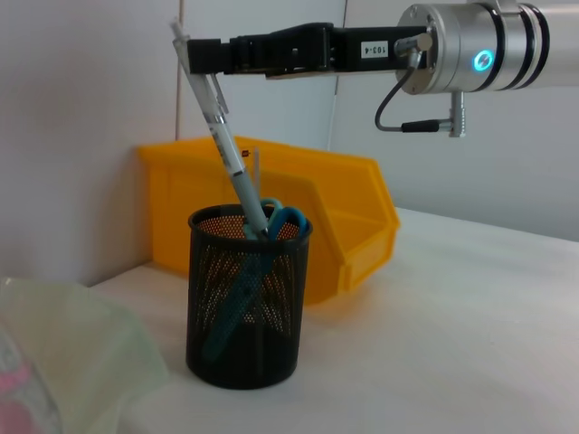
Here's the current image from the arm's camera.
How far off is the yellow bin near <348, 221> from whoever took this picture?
22.1 inches
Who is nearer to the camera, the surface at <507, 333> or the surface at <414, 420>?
the surface at <414, 420>
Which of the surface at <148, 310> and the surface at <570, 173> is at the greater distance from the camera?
the surface at <570, 173>
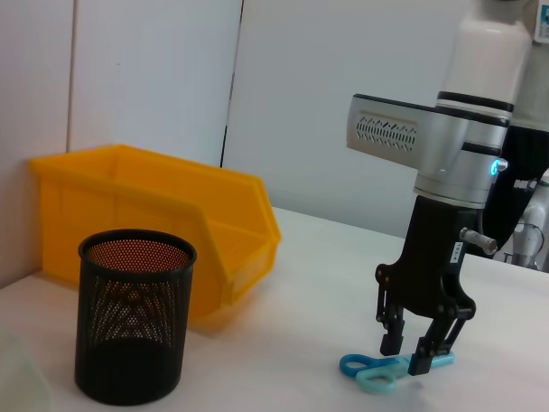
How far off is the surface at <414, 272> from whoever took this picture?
16.8 inches
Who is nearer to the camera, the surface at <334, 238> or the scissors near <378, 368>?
the scissors near <378, 368>
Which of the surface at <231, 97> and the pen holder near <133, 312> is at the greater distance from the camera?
the surface at <231, 97>
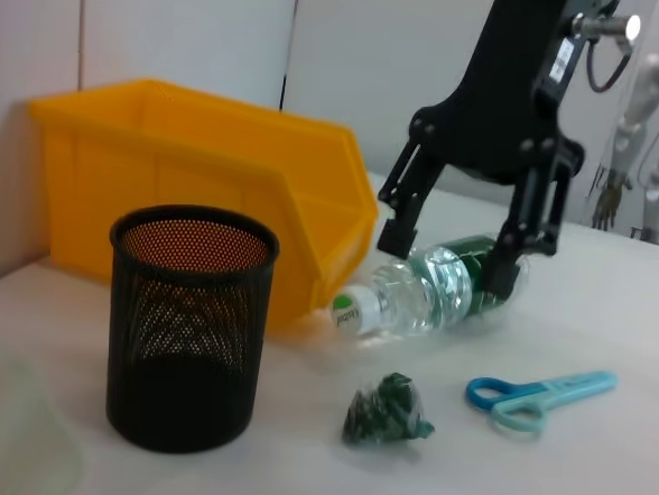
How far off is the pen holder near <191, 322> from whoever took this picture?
12.3 inches
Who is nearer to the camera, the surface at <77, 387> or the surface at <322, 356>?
the surface at <77, 387>
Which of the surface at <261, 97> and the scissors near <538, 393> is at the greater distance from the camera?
the surface at <261, 97>
